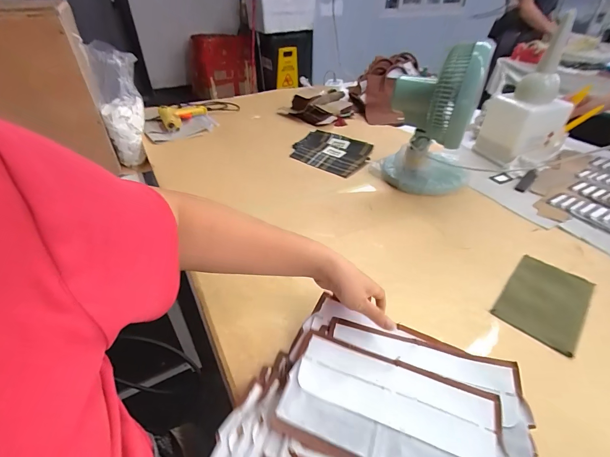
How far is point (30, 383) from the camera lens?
0.133 meters

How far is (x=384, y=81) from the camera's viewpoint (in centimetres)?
120.0

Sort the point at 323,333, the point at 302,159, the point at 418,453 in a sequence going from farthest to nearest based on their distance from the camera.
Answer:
the point at 302,159
the point at 323,333
the point at 418,453

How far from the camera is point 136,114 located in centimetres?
102.1

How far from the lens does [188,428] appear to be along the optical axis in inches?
20.52

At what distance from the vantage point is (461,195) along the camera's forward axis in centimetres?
72.7

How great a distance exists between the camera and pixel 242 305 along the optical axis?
0.494m

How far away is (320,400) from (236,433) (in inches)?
3.75

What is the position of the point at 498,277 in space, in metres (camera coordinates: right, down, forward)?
(0.327, 0.083, 0.535)

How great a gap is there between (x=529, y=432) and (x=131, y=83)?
3.946 ft

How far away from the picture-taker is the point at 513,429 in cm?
33.7

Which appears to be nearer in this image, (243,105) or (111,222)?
(111,222)

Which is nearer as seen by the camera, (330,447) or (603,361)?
(330,447)

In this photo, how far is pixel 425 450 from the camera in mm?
323

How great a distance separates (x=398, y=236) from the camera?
24.88 inches

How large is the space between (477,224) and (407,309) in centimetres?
27.2

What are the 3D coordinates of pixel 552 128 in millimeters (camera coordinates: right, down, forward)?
(627, -255, 802)

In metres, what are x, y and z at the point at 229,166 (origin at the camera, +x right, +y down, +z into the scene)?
(-0.255, -0.208, 1.062)

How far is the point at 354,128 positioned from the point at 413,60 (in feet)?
1.242

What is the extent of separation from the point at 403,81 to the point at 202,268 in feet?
2.041

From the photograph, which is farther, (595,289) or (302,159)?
(302,159)

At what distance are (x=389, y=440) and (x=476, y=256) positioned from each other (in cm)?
37.1

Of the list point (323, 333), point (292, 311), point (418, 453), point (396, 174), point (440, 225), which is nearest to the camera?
point (418, 453)
